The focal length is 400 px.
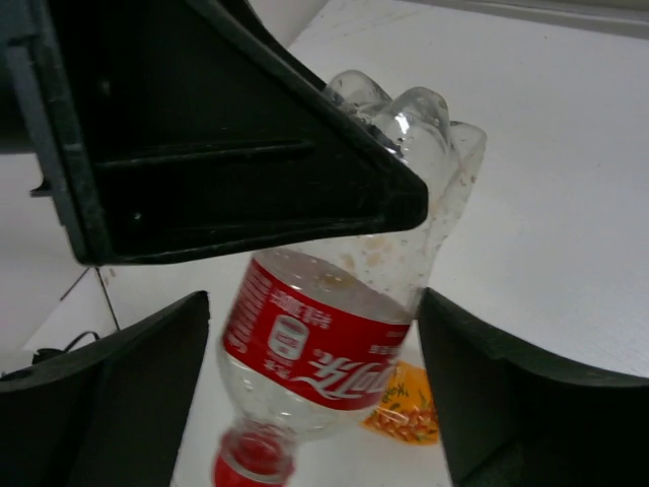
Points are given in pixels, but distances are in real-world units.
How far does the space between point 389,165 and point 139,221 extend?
0.064m

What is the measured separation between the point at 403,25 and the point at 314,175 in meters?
0.606

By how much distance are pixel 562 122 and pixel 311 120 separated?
0.407 metres

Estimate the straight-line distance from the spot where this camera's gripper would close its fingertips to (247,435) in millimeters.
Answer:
57

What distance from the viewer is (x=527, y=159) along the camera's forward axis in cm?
40.7

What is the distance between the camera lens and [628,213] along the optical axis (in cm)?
33.9

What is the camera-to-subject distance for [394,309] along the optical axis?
4.56 inches

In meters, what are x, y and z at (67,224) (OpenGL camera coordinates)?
(-0.057, 0.005, -0.088)

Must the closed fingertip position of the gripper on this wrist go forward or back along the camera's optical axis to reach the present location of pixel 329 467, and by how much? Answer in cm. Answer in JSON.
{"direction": "forward", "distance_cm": 23.0}

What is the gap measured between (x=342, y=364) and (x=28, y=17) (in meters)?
0.106

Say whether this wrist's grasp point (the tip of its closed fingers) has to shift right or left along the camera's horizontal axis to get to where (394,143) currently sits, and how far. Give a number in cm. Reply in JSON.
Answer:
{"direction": "right", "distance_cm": 2.4}

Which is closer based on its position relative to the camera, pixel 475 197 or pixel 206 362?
pixel 475 197

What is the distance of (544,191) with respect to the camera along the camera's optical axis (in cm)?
38.5

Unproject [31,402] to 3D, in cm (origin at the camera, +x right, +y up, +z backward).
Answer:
(-4.6, -2.4, -6.1)

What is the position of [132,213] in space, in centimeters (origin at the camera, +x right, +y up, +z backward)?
(-4.7, 0.8, -9.7)

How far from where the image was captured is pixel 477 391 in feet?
0.300

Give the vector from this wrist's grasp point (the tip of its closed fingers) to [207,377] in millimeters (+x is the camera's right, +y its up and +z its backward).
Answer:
(-145, -147, -355)

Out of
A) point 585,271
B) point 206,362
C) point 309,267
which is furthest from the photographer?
point 206,362

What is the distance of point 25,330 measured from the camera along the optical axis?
0.758 metres

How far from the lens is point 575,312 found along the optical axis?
329 millimetres

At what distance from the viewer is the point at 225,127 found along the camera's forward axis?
0.310 feet

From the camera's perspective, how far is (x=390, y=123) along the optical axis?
11.1cm

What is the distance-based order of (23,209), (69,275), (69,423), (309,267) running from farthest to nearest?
(69,275) → (23,209) → (309,267) → (69,423)

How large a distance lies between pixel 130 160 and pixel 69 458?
59 mm

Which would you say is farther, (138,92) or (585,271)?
(585,271)

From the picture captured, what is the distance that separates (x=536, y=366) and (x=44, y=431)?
8.7 cm
